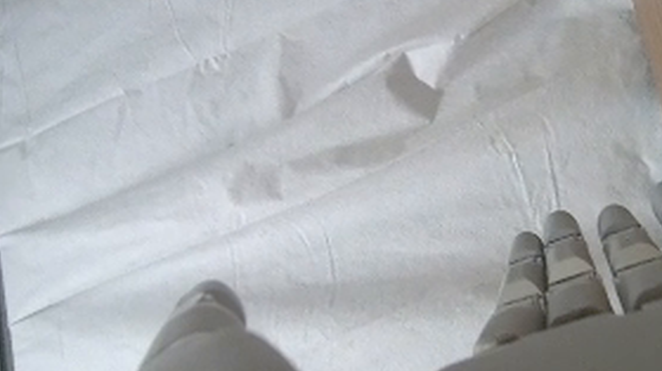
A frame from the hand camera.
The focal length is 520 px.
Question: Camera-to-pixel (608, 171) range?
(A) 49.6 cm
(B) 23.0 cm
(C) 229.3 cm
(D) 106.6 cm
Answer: A

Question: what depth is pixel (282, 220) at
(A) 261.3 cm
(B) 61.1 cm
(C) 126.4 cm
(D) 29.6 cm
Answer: B

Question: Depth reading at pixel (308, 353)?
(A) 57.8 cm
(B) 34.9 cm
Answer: A

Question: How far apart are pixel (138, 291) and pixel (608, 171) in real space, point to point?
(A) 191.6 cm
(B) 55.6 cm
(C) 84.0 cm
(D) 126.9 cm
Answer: B

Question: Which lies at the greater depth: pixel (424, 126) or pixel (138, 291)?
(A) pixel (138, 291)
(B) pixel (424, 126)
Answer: A

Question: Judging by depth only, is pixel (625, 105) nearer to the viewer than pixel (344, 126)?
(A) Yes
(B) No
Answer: A

